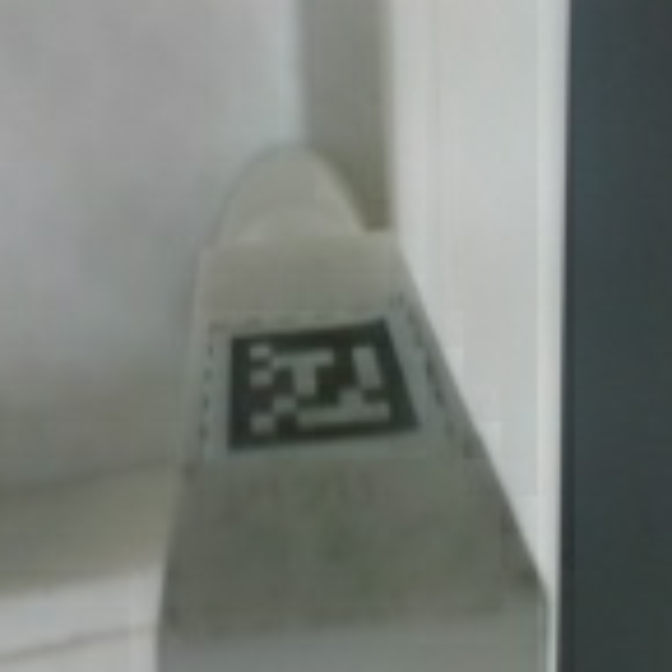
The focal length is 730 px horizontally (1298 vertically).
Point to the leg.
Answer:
(345, 563)

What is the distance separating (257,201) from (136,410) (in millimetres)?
41

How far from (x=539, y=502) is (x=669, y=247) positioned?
0.048 metres

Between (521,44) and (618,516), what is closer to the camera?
(521,44)

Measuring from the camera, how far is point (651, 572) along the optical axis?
0.568 feet

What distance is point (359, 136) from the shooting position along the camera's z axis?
14.5 centimetres

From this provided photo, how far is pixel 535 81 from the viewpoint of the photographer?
0.120 meters

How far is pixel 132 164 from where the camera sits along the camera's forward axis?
0.469 ft

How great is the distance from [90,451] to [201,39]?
2.16 inches

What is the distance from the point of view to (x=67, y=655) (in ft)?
0.440

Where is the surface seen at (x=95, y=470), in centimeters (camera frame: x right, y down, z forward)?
(-5.2, 1.6, 15.4)

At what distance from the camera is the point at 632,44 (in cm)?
14.9

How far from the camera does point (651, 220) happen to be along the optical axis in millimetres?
157

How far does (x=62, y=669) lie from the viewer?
0.135 meters

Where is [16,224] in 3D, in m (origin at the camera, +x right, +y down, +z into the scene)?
(-0.064, -0.013, 0.143)

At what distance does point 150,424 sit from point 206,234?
2.7cm

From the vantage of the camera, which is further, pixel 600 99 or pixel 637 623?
pixel 637 623
